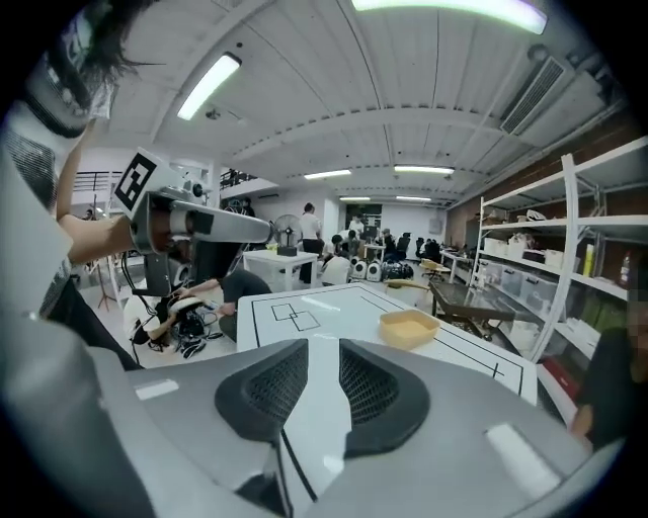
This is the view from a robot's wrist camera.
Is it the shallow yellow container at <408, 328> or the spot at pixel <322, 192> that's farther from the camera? The spot at pixel <322, 192>.
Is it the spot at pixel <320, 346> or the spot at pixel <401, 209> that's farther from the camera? The spot at pixel <401, 209>.
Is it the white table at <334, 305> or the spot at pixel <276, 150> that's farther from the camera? The spot at pixel <276, 150>.
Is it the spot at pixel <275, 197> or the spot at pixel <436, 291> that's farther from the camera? The spot at pixel <275, 197>.
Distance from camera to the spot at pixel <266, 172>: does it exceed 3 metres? Yes.
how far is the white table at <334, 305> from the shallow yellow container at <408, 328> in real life 0.27 metres.
